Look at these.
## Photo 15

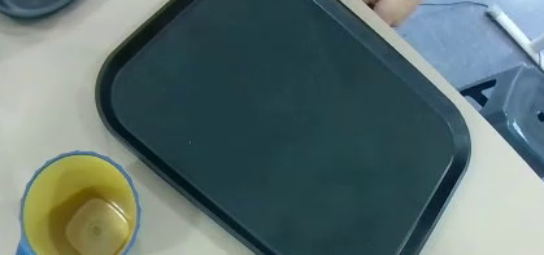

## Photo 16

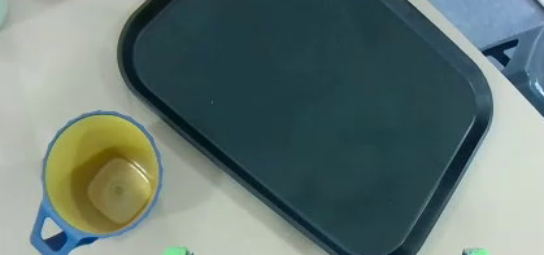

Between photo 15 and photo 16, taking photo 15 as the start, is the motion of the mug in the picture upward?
Yes
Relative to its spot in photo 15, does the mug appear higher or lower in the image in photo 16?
Higher
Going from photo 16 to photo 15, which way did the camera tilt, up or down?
Up
